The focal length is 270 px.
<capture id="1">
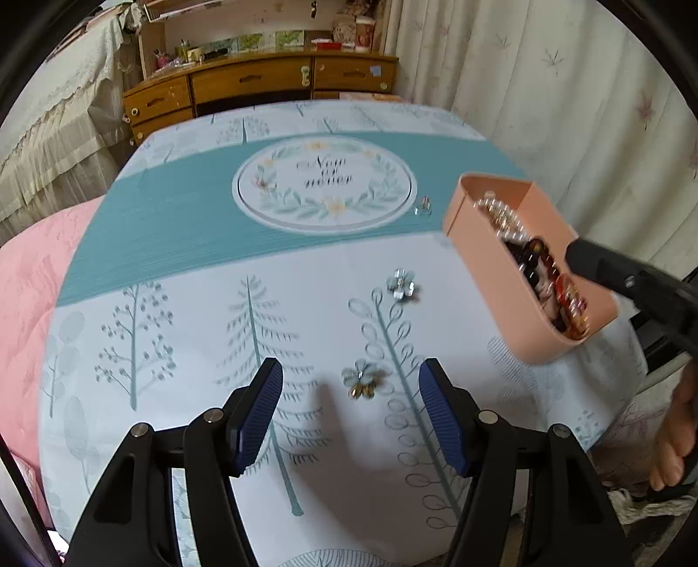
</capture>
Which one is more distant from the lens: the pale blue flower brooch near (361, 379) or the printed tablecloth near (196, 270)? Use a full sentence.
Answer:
In terms of distance to the camera, between the pale blue flower brooch near (361, 379) and the printed tablecloth near (196, 270) the larger belongs to the printed tablecloth.
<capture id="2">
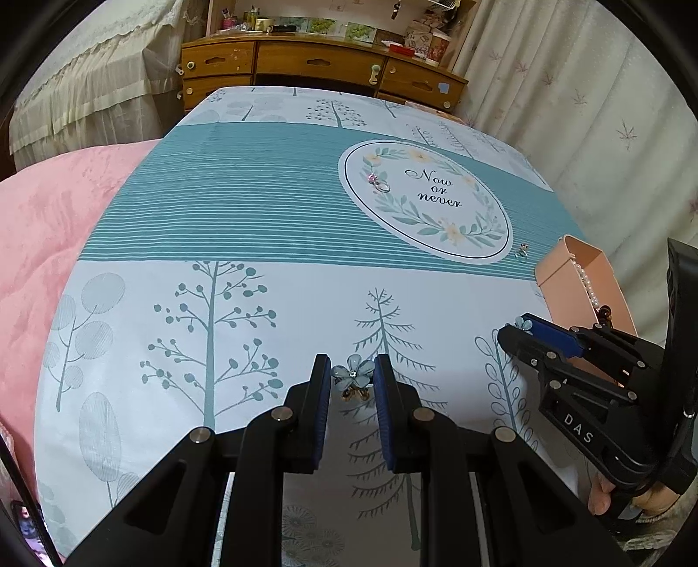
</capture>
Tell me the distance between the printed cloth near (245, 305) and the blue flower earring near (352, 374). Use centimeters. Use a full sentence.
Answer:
The straight-line distance between the printed cloth near (245, 305) and the blue flower earring near (352, 374) is 7.3 cm.
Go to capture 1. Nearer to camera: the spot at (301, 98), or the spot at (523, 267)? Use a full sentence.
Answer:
Of the spot at (301, 98) and the spot at (523, 267), nearest the camera position is the spot at (523, 267).
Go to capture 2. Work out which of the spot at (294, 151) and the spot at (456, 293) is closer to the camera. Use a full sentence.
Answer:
Depth-wise, of the spot at (294, 151) and the spot at (456, 293), the nearer is the spot at (456, 293).
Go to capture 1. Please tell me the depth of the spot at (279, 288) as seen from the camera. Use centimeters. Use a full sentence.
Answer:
The estimated depth of the spot at (279, 288) from the camera is 18.9 cm.
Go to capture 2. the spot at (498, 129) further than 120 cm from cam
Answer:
No.
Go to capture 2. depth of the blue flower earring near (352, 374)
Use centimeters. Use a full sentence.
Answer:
As far as I can tell, the blue flower earring near (352, 374) is 13.1 cm from the camera.
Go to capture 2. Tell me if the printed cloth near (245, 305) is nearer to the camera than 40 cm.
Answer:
Yes.
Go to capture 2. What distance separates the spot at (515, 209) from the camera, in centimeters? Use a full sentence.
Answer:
The spot at (515, 209) is at a depth of 29.0 cm.
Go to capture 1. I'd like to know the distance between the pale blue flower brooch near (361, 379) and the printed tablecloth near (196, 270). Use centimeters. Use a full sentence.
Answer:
Between the pale blue flower brooch near (361, 379) and the printed tablecloth near (196, 270), the distance is 15.2 cm.
